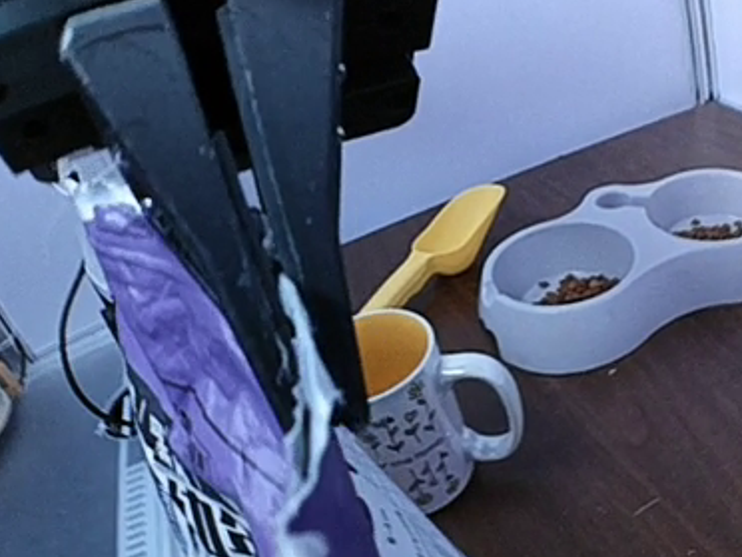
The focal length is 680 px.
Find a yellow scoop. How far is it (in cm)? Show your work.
Pixel: (447, 246)
Edges: (420, 238), (460, 271)
Apparent size = √((460 − 420)² + (271 − 238)²) = 52 px
Real size ≈ 5.2 cm
Distance from the camera = focal length × real size / apparent size = 680 × 5.2 / 52 = 68.0 cm
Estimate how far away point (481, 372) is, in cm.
39.6
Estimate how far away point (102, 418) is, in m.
0.627
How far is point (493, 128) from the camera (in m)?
0.833
